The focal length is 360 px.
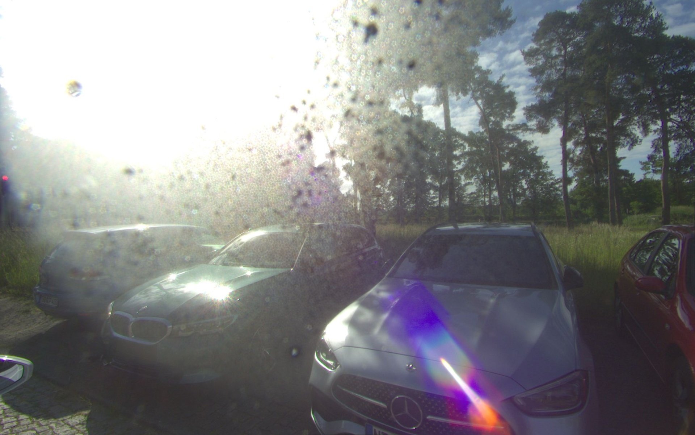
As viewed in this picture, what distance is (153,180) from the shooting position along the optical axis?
111ft

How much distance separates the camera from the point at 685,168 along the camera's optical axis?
35.7m

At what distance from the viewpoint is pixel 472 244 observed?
3.48 metres

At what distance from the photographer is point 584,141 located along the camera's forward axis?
39.4 m

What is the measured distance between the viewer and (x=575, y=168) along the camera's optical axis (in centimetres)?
4620

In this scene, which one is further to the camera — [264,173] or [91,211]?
[91,211]

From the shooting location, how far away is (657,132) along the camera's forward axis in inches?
1317

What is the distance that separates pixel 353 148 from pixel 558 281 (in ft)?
23.9

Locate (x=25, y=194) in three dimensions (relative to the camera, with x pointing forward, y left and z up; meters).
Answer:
(67.05, 60.86, 5.41)

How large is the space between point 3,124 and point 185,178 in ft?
53.1

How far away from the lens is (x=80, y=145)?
1970cm

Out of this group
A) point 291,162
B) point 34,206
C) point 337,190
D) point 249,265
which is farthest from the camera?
point 34,206

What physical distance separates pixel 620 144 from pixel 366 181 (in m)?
41.6

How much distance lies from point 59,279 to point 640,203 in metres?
91.0

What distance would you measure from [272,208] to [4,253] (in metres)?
17.3

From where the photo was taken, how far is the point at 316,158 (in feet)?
79.7

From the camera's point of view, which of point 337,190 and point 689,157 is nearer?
point 337,190

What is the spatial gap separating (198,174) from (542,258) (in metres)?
33.1

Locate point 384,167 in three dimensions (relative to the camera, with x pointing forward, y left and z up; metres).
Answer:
(13.09, -1.35, 2.01)

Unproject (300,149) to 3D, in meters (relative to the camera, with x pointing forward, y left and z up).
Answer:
(23.32, 3.11, 4.67)

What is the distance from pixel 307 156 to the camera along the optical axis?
2348cm

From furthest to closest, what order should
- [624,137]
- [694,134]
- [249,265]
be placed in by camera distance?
1. [624,137]
2. [694,134]
3. [249,265]
